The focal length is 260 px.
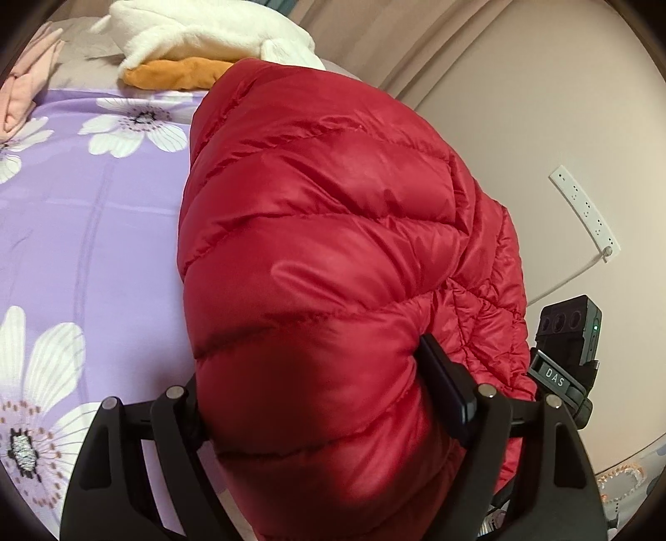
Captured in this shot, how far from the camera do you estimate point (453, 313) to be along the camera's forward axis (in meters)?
0.117

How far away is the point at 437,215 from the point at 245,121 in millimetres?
87

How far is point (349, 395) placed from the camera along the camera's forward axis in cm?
6.1

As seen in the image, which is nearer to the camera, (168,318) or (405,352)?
(405,352)

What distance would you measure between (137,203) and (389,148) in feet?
0.923

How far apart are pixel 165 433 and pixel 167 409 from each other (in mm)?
10

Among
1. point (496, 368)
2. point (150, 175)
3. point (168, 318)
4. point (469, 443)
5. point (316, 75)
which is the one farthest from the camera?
point (150, 175)

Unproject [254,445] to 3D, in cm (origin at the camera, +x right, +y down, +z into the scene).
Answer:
(-2.4, 5.1, 6.1)

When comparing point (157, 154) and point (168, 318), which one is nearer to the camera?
point (168, 318)

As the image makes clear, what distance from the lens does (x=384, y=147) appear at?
0.085 meters

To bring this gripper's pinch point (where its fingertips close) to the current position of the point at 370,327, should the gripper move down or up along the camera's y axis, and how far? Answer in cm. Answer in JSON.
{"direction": "up", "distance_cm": 2.0}

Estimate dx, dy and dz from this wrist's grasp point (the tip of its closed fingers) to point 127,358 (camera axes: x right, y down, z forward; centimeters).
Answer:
(-17.0, 3.5, 2.0)

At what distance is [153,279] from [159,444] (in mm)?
199

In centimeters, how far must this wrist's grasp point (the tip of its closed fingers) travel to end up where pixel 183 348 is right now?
14.4

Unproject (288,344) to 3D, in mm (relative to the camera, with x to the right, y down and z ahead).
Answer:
(-12, 18, 63)

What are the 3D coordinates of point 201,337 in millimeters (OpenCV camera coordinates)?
(-43, 21, 73)

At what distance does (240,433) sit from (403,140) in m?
0.119

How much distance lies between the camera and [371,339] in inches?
2.70

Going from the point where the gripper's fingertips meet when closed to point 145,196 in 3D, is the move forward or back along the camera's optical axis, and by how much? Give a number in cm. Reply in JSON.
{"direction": "forward", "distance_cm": 10.1}

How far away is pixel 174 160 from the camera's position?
283 millimetres

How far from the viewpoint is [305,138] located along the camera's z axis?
7.8 cm

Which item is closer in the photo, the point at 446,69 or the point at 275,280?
the point at 275,280

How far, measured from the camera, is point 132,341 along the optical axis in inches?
6.32

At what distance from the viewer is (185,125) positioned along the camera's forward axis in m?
0.336

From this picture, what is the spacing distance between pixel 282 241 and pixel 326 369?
3.5cm

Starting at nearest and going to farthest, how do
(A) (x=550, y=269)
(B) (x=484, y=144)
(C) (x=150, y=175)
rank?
(C) (x=150, y=175) → (A) (x=550, y=269) → (B) (x=484, y=144)

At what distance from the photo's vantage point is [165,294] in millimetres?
200
